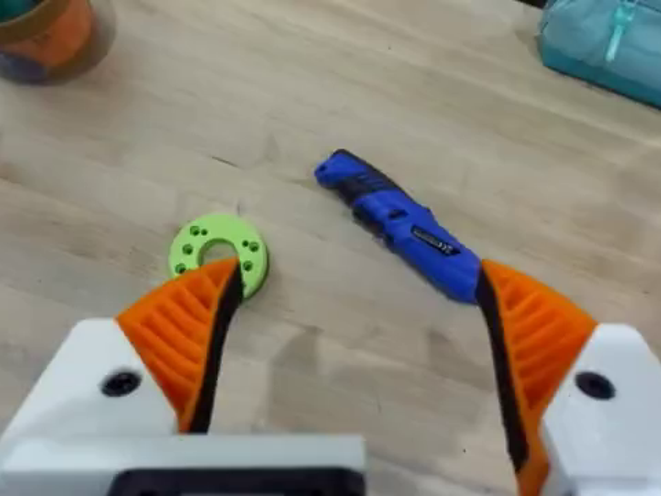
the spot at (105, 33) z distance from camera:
54 cm.
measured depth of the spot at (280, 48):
55 cm.
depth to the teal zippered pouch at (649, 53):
52 cm.
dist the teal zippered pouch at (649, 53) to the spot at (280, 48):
39 cm.
